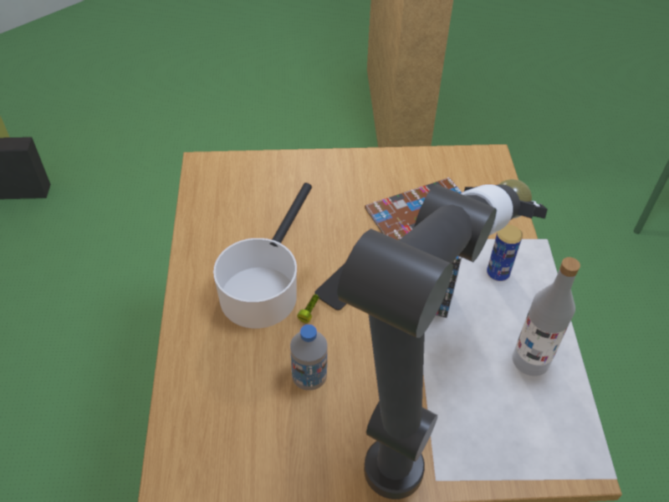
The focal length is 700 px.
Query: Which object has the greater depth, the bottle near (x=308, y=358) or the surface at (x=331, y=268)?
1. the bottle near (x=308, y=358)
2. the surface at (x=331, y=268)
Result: 2. the surface at (x=331, y=268)
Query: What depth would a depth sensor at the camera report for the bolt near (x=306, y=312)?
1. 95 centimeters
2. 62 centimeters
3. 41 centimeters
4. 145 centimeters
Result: 4. 145 centimeters
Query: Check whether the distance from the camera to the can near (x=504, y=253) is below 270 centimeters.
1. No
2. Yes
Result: 2. Yes
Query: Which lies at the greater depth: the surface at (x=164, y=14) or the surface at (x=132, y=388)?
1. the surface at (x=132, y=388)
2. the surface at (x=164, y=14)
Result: 2. the surface at (x=164, y=14)
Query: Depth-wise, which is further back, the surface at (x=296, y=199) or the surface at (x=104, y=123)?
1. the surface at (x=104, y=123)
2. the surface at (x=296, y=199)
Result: 1. the surface at (x=104, y=123)
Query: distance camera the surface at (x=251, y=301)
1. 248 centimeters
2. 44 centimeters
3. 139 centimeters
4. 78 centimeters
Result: 3. 139 centimeters
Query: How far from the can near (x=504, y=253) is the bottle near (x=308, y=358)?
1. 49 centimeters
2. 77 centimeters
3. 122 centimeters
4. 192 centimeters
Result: 1. 49 centimeters
